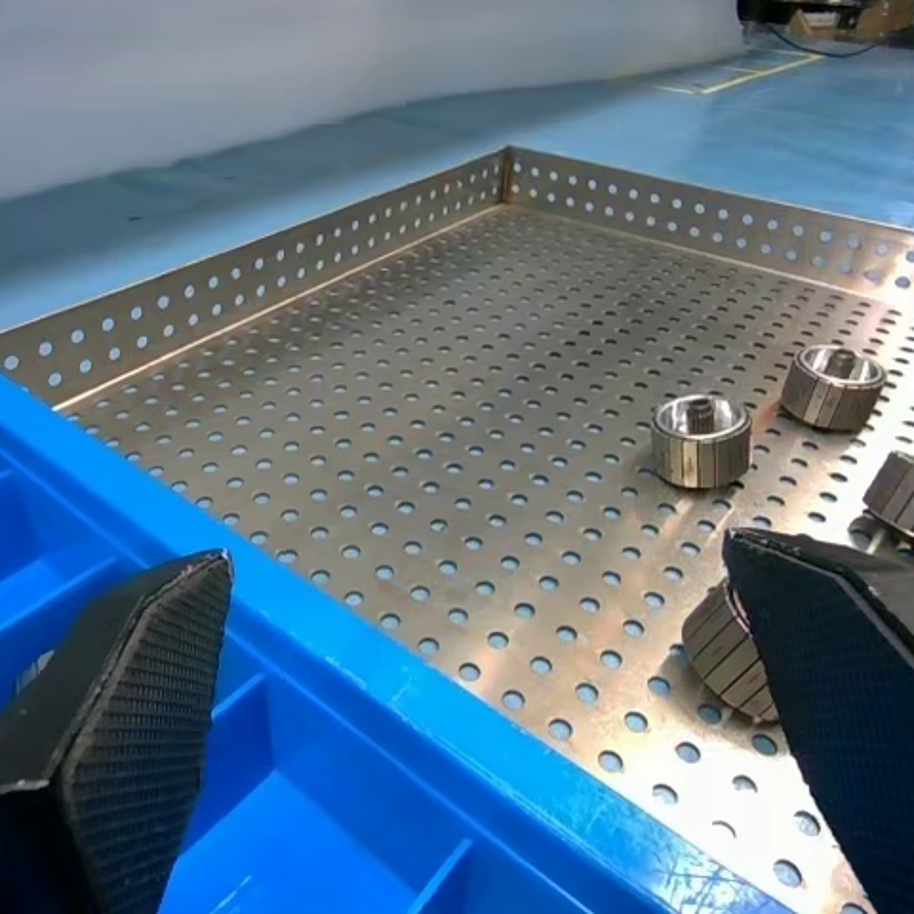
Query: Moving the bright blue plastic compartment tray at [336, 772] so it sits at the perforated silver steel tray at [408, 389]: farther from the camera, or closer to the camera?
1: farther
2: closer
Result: 1
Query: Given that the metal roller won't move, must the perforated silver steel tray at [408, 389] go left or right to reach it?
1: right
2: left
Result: 1
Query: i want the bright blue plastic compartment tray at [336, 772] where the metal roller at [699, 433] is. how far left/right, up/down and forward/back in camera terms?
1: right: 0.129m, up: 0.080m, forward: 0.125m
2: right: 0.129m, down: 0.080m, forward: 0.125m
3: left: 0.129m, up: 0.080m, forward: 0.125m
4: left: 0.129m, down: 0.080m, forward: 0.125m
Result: 1
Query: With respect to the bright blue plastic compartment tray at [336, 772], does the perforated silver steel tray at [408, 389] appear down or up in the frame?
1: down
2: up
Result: 2
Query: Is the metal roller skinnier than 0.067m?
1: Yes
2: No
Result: 1
